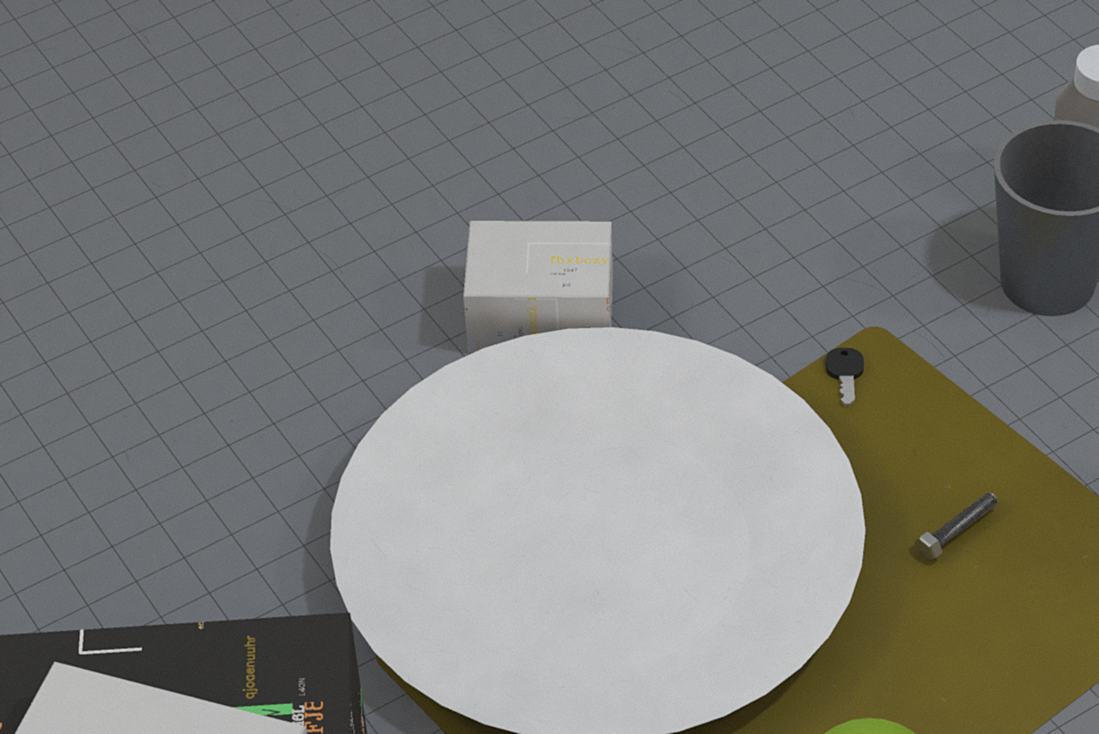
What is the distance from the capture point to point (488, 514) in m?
1.376

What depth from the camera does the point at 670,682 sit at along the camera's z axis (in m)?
1.296

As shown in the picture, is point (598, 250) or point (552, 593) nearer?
point (552, 593)

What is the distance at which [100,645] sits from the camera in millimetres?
1211

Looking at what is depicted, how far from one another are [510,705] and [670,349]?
232mm

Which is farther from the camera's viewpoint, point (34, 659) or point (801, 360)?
point (801, 360)

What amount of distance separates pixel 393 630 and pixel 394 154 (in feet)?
1.146

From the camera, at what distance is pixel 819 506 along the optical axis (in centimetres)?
135.7

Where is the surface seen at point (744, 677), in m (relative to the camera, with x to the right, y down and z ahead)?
(0.090, 0.143, 1.287)

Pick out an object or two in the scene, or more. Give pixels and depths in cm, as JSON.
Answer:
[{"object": "key", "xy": [845, 370], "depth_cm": 143.4}, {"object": "plate", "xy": [598, 534], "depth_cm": 136.5}]

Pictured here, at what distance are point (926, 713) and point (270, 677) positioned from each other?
0.311 metres

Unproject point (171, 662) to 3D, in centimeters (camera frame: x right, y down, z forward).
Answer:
(-16.3, 12.7, 120.4)

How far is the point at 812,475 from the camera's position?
1370mm

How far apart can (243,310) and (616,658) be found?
30.8 centimetres

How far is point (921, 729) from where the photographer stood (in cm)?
128.6

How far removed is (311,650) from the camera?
120.6 centimetres

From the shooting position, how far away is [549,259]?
1.440m

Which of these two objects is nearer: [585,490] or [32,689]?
[32,689]
